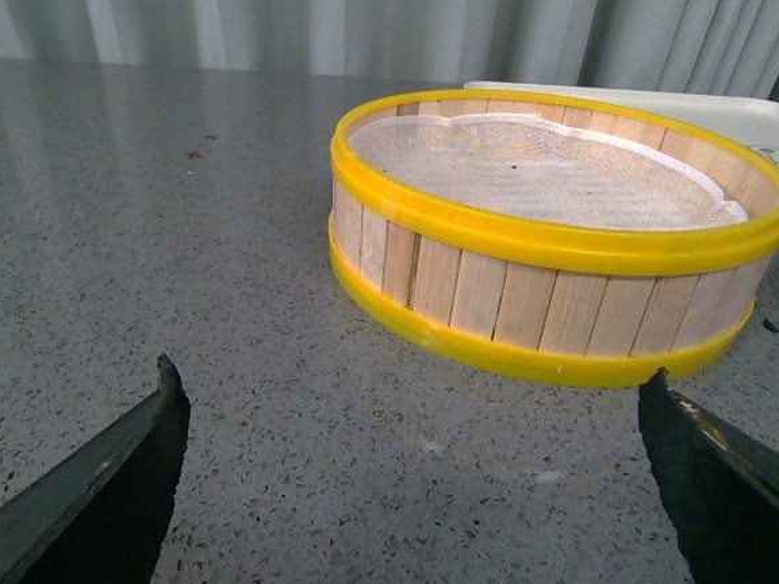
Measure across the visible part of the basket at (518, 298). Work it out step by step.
Physical span ~ 18.2 cm
Edges: (333, 210), (765, 267)
Apparent span = sqrt((765 - 333)**2 + (267 - 210)**2) = 436 px
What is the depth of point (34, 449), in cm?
17.7
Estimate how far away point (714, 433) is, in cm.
8.2
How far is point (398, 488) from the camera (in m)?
0.171
